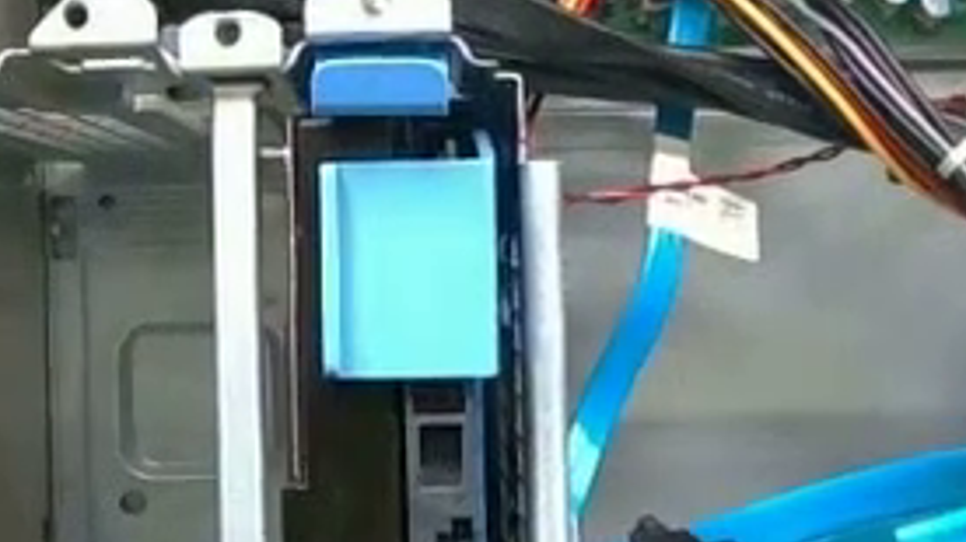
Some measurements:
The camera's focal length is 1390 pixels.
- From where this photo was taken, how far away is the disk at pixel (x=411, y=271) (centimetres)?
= 16.6
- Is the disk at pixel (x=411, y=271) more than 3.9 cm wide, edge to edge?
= nope
